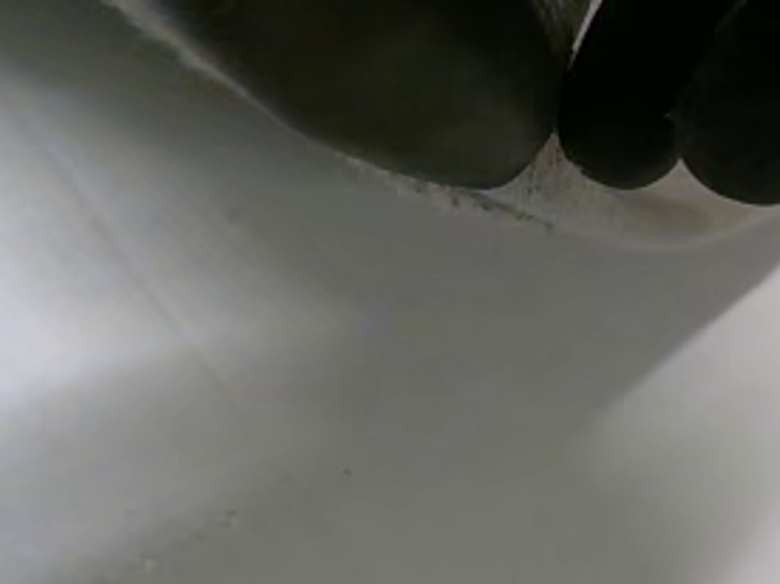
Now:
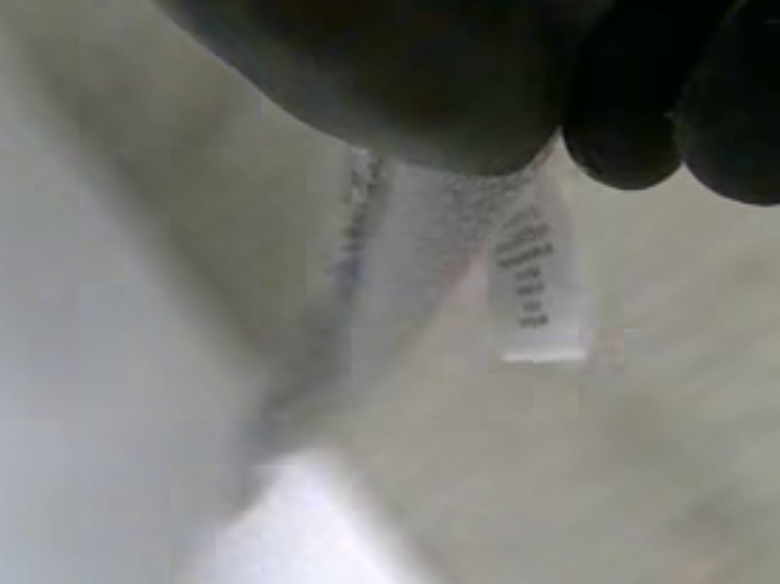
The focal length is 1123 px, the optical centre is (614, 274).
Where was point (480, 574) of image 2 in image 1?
out of view
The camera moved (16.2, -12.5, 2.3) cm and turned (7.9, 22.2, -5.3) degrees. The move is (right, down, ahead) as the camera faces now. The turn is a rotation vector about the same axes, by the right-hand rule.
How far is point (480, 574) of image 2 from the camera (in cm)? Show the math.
Same point in image 1: out of view, so can't triangulate
Depth by eye ≈ 63.1 cm
